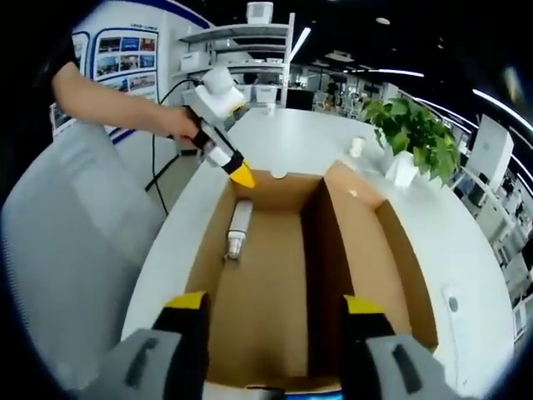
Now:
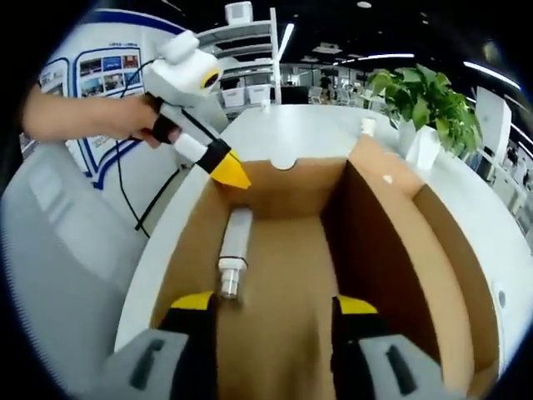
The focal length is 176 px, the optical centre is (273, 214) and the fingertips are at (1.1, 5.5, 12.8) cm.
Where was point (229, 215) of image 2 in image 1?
[236, 203]
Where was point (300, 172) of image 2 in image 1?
[289, 181]
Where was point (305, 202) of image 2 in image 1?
[290, 202]
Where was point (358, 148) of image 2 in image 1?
[332, 170]
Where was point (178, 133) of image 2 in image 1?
[212, 145]
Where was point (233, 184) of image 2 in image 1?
[243, 184]
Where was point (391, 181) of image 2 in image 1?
[355, 194]
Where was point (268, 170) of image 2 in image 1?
[267, 177]
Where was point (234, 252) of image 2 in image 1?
[239, 227]
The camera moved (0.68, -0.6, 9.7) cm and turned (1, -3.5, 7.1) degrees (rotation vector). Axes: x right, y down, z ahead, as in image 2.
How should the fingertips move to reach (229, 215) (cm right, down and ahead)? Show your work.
Match in image 1: (236, 203)
Lens distortion: small
Corrected for the turn = (236, 203) rotated by (-1, 3.5, -7.1) degrees = (246, 210)
Disparity in x = 246 − 229 = 17 px
Pixels from centre = 246 − 273 = -27 px
Depth = (focal length × move right − pixels from centre × move ahead) ÷ disparity = (176 × 0.68 − (-27) × 9.7) ÷ 17 = (119.68 − (-261.9)) ÷ 17 = 381.58 ÷ 17 = 22.4 cm
Right of the camera ≈ -5.8 cm
Down from the camera ≈ 0.2 cm
Offset = (right, down, depth) − fingertips = (-5.8, 0.2, 22.4) − (1.1, 5.5, 12.8) = (-6.9, -5.3, 9.6) cm
Between the fingers? no
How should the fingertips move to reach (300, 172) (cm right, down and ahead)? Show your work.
Match in image 1: (289, 181)
Lens distortion: small
Corrected for the turn = (289, 181) rotated by (-1, 3.5, -7.1) degrees = (296, 182)
Disparity in y = 182 − 172 = 10 px
Pixels from centre = 182 − 214 = -32 px
Depth = (focal length × move down − pixels from centre × move ahead) ÷ disparity = (176 × (-0.6) − (-32) × 9.7) ÷ 10 = (-105.6 − (-310.4)) ÷ 10 = 204.8 ÷ 10 = 20.5 cm
Right of the camera = (x − centre x) × depth ÷ focal length = (300 − 273) × 20.5 ÷ 176 = 3.1 cm
Down from the camera = (y − centre y) × depth ÷ focal length = (172 − 214) × 20.5 ÷ 176 = -4.9 cm
Offset = (right, down, depth) − fingertips = (3.1, -4.9, 20.5) − (1.1, 5.5, 12.8) = (2.0, -10.4, 7.7) cm
Between the fingers? no
